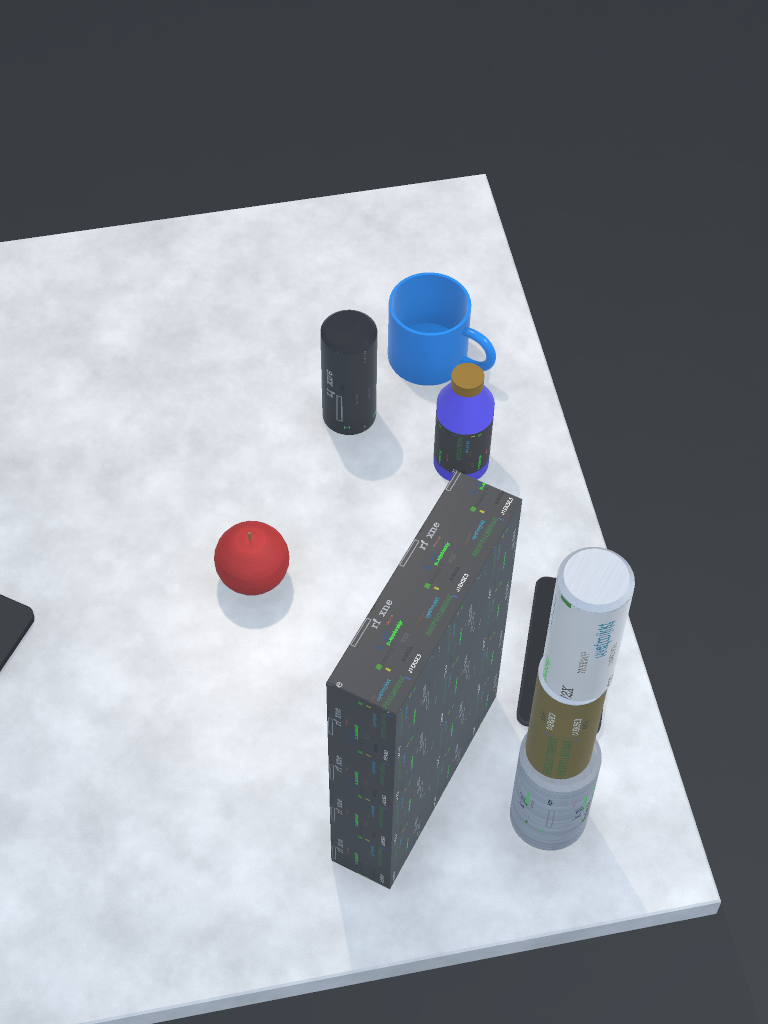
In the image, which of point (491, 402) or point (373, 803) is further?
point (491, 402)

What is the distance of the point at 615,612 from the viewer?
1.239 metres

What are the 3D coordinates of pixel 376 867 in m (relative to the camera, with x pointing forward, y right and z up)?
(1.506, -0.006, -0.293)

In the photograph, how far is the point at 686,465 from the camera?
8.500ft

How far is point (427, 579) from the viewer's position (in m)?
1.333

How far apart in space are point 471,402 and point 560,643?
43.6 centimetres

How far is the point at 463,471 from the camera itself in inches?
68.72

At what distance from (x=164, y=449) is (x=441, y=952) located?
1.869 feet

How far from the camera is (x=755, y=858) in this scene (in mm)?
2259

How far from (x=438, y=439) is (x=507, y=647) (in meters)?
0.211

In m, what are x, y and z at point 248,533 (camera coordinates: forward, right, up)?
(1.639, -0.121, -0.019)

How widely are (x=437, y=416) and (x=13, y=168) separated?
142.5 centimetres

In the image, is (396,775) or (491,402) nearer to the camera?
(396,775)

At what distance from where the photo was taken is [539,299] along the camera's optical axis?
2.759 m

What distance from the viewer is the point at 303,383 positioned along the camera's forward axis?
1828 millimetres

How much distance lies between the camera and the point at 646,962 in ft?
7.163

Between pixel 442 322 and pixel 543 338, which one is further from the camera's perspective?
pixel 543 338

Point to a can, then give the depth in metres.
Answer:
[587, 623], 1.247 metres
